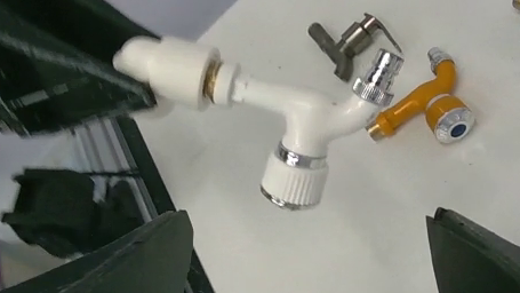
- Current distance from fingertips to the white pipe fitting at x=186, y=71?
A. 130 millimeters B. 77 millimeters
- A
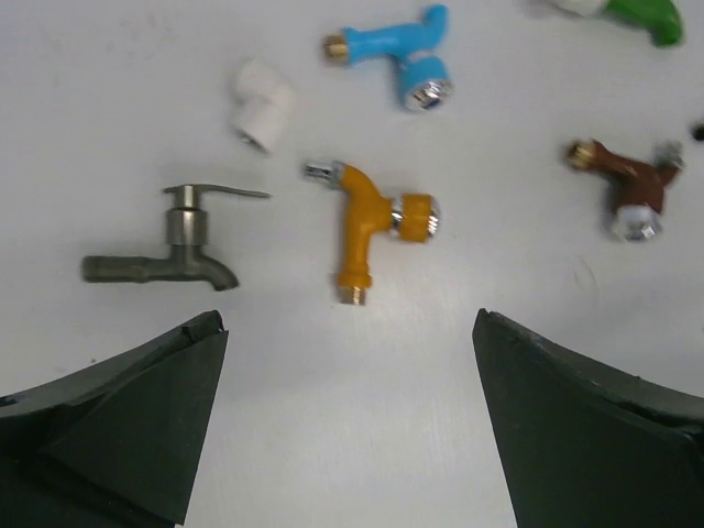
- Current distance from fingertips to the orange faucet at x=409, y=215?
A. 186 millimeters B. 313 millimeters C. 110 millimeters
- A
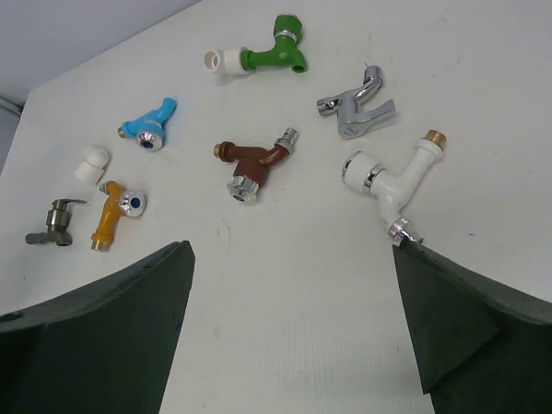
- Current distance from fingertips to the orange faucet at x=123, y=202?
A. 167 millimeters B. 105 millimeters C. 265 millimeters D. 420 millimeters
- D
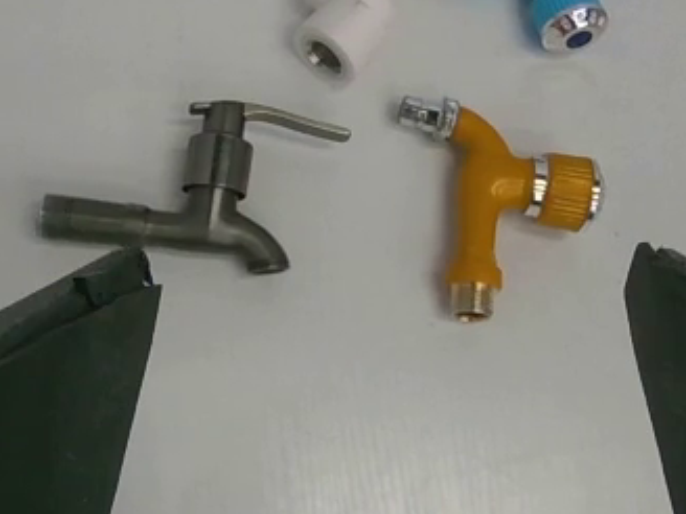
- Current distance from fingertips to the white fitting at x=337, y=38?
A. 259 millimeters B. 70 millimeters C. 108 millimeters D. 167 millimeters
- A
